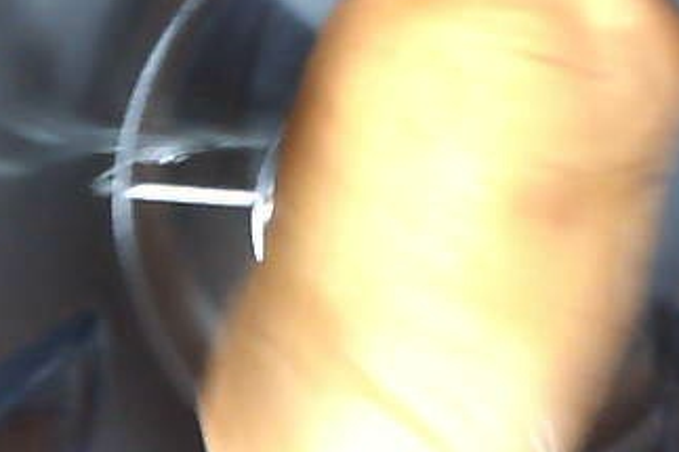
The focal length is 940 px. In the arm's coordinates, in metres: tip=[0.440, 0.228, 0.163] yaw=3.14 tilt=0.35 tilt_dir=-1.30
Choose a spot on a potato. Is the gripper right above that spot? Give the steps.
Potato: pixel (457, 257)
Where the gripper would land: (386, 342)
Gap right in the image: about 0.009 m
Gap up in the image: about 0.012 m
Image right, in the arm's axes = (cos(yaw), sin(yaw)) = (cos(3.14), sin(3.14)) = (-1.000, 0.002)
Image up, in the arm's axes = (-sin(yaw), cos(yaw)) = (-0.002, -1.000)
Move = gap right * image right + gap up * image up = 0.009 * (-1.000, 0.002) + 0.012 * (-0.002, -1.000) = (-0.009, -0.012) m
Target = tip + move = (0.440, 0.228) + (-0.009, -0.012) = (0.431, 0.216) m
Distance to move = sqrt((-0.009)^2 + (-0.012)^2) = 0.015 m
Lined up (within 0.02 m)? 0.015 < 0.02, so yes
